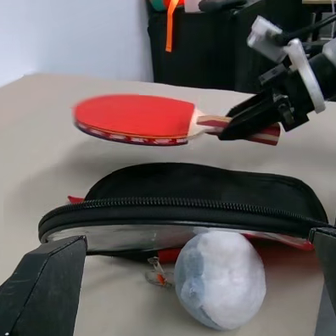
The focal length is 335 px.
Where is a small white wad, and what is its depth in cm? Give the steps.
Pixel: (220, 280)
Edges: (185, 244), (256, 314)
Span in the image = √((256 − 185)² + (314 − 244)²) = 100 px
Actual span ≈ 6.8 cm
Depth = focal length × actual span ÷ span in the image = 335 × 6.8 ÷ 100 = 22.8 cm
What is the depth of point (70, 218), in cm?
16.0
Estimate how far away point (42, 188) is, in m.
0.42
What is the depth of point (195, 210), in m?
0.15
